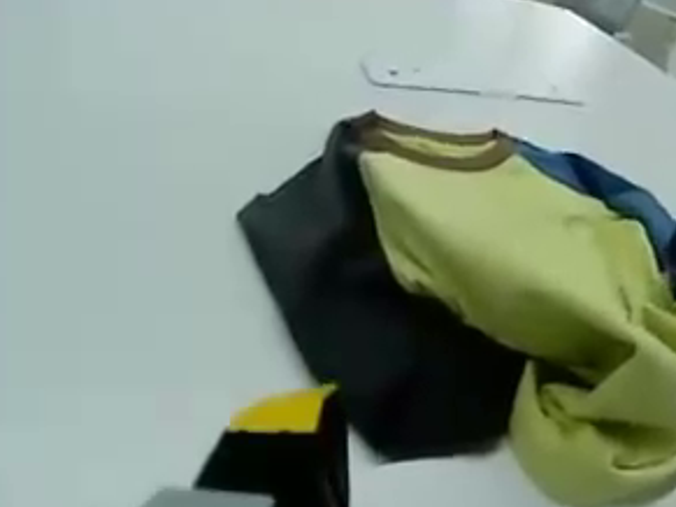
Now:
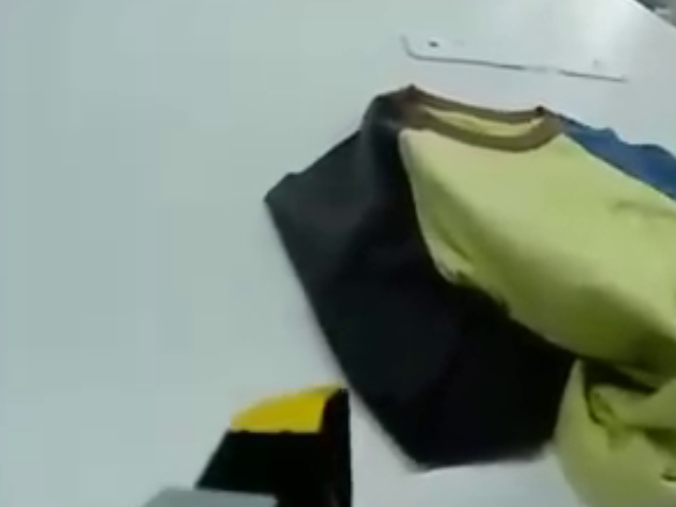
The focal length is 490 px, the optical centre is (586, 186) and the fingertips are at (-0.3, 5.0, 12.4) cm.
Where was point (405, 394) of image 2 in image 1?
[368, 393]
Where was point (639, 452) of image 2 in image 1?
[590, 443]
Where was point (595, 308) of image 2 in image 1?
[546, 312]
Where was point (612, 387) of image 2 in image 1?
[562, 384]
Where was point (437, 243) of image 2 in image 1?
[397, 256]
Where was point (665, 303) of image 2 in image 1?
[613, 307]
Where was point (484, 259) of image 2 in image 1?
[441, 270]
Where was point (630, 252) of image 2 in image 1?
[579, 261]
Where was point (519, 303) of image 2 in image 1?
[473, 309]
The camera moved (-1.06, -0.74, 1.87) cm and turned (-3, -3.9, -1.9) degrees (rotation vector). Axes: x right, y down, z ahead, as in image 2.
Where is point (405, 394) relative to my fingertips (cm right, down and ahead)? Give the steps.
Same point in image 1: (368, 393)
Lens distortion: too large to triangulate
Depth by eye ≈ 17.6 cm
Right of the camera ≈ -7.4 cm
Down from the camera ≈ 8.4 cm
Offset = (right, down, depth) − fingertips = (-7.4, 8.4, 17.6) − (-0.3, 5.0, 12.4) = (-7.1, 3.4, 5.2) cm
Between the fingers? no
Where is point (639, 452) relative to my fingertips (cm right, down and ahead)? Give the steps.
Same point in image 1: (590, 443)
Lens distortion: too large to triangulate
Depth by eye ≈ 17.9 cm
Right of the camera ≈ 2.2 cm
Down from the camera ≈ 10.9 cm
Offset = (right, down, depth) − fingertips = (2.2, 10.9, 17.9) − (-0.3, 5.0, 12.4) = (2.5, 5.9, 5.5) cm
Between the fingers? no
